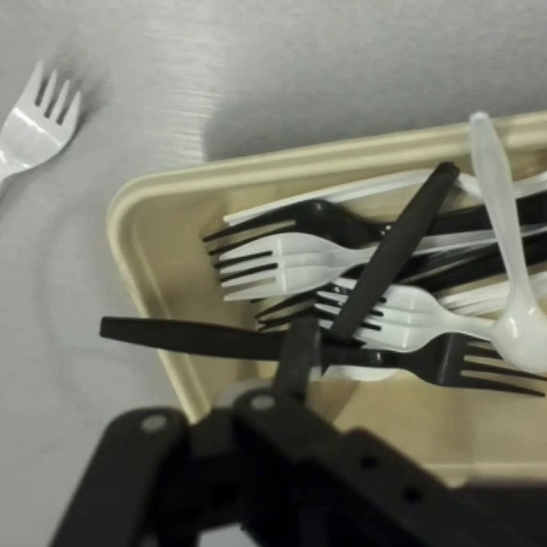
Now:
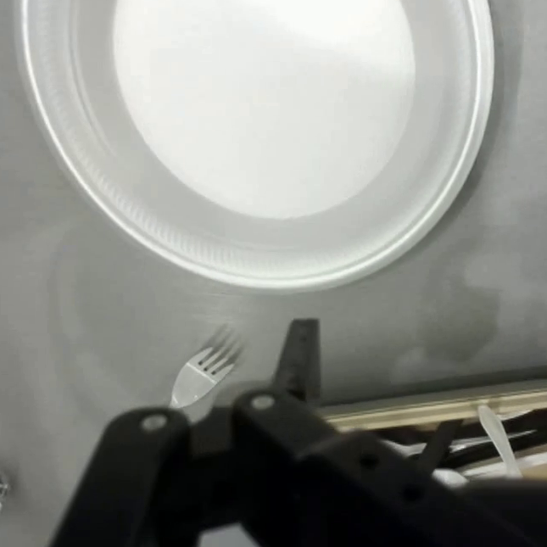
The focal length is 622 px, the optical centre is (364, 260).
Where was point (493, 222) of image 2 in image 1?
out of view
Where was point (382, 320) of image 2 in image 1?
[326, 22]
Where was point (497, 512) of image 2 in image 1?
on the gripper
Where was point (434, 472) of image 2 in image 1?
[398, 287]
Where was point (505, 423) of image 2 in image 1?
[525, 204]
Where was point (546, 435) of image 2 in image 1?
out of view
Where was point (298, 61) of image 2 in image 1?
out of view
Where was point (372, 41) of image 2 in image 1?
out of view
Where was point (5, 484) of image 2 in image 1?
out of view
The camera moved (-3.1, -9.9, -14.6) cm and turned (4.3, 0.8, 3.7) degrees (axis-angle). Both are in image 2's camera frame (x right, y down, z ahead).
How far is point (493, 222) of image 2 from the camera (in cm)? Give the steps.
In image 1: out of view, so can't triangulate
Depth ≈ 32.6 cm
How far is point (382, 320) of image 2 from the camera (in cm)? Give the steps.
In image 1: (326, 22)
Lens distortion: small
With the camera's turn undone = (326, 22) rotated by (-4.3, -0.8, -3.7) degrees = (305, 77)
Shift in y = 77 - 320 = -243 px
Pixels from centre = 77 - 260 = -183 px
Depth = (focal length × move down - pixels from centre × move ahead) / shift = (622 × (-9.9) - (-183) × (-14.6)) / (-243) = (-6157.8 - 2671.8) / (-243) = -8829.6 / (-243) = 36.3 cm
